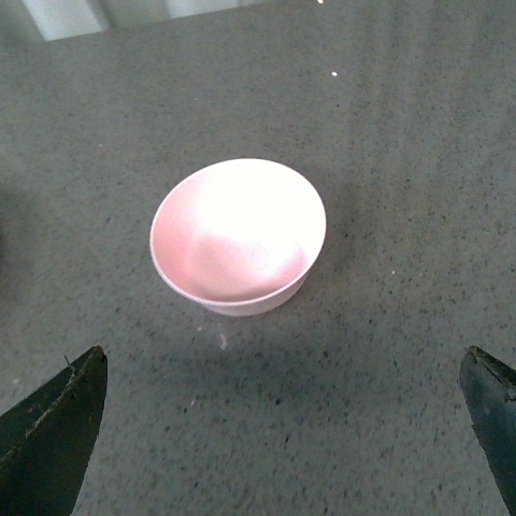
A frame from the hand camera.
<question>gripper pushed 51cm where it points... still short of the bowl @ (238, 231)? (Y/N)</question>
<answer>N</answer>
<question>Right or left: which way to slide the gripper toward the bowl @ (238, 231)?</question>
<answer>Left</answer>
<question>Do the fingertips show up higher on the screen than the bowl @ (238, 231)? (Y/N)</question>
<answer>N</answer>
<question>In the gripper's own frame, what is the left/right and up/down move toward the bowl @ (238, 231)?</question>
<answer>Left by 1.7cm / down by 7.9cm</answer>
